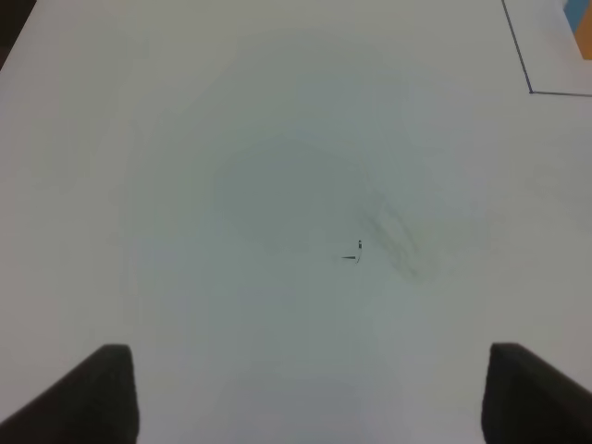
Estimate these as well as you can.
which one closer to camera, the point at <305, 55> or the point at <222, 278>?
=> The nearer one is the point at <222, 278>.
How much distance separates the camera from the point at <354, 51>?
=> The point at <354, 51> sits about 535 millimetres away.
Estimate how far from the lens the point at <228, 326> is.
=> Depth: 381 millimetres.
